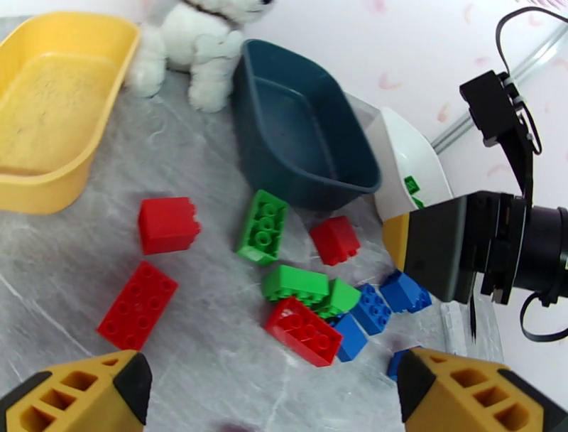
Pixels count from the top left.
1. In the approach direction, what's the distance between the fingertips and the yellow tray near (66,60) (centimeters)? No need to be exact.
25 cm
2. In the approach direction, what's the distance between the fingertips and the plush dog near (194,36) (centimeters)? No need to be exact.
24 cm
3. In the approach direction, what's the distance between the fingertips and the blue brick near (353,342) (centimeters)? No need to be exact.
12 cm
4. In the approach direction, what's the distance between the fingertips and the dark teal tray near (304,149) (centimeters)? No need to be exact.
33 cm
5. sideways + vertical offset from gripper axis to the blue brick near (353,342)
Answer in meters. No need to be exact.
Right 0.07 m and down 0.14 m
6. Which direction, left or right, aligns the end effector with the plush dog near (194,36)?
Left
